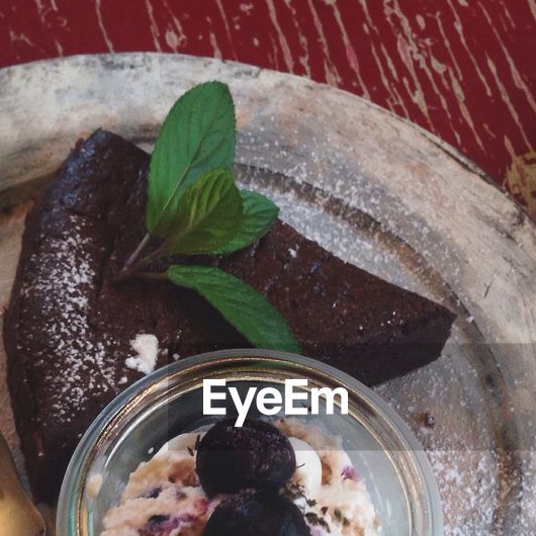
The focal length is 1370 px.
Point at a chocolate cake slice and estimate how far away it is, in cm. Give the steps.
Position in the image: (111, 313)
Opposite edges: (6, 308), (445, 308)
Size in pixels = 445 − 6 = 439 px
True size ≈ 10.2 cm
Distance from the camera = focal length × true size ÷ size in pixels = 1370 × 10.2 ÷ 439 = 31.8 cm
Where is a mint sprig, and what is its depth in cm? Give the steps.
Position in the image: (207, 212)
Opposite edges: (178, 99), (256, 345)
Size in pixels = √((256 − 178)² + (345 − 99)²) = 258 px
True size ≈ 5.9 cm
Distance from the camera = focal length × true size ÷ size in pixels = 1370 × 5.9 ÷ 258 = 31.3 cm
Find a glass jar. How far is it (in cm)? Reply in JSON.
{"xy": [185, 415], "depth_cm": 30.8}
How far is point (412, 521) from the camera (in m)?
0.299
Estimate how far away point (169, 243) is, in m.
0.315
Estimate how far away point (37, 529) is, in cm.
30.4
